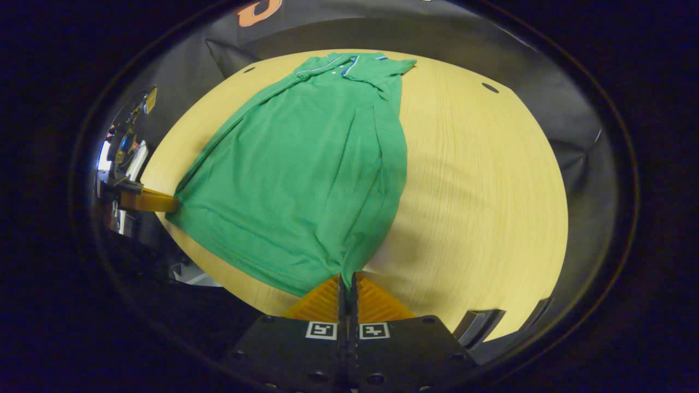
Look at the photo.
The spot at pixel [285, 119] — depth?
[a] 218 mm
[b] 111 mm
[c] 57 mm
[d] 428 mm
[a] 218 mm
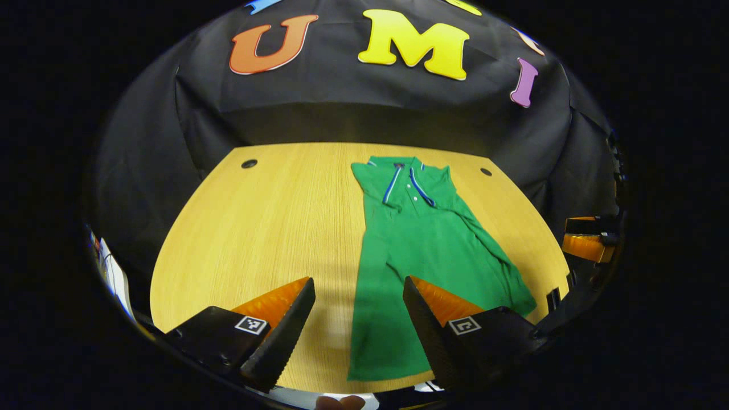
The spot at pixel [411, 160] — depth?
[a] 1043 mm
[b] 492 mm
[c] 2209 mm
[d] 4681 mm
[b] 492 mm
